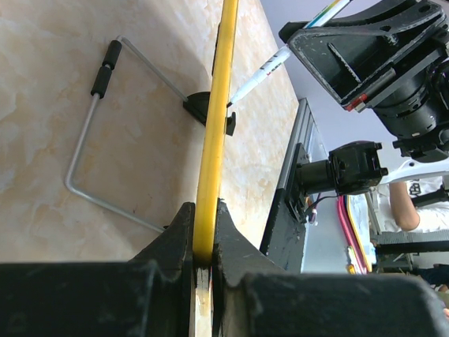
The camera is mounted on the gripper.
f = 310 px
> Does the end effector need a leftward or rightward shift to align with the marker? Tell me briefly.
The marker lies to the gripper's right.
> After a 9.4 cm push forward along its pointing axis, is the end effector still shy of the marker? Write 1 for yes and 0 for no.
1
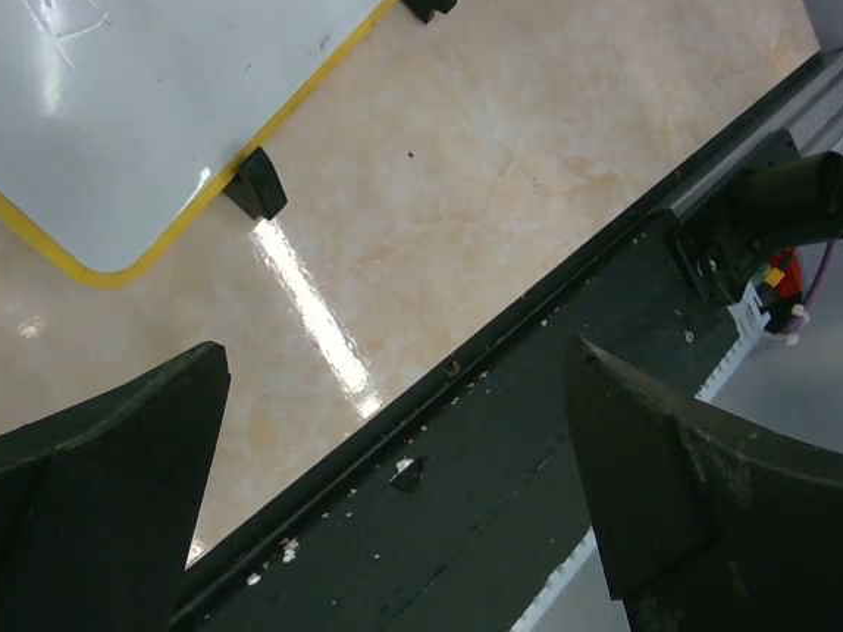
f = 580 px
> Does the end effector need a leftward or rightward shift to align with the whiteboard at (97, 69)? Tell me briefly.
The whiteboard lies to the gripper's left.
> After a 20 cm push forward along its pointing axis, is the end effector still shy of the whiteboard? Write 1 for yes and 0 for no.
0
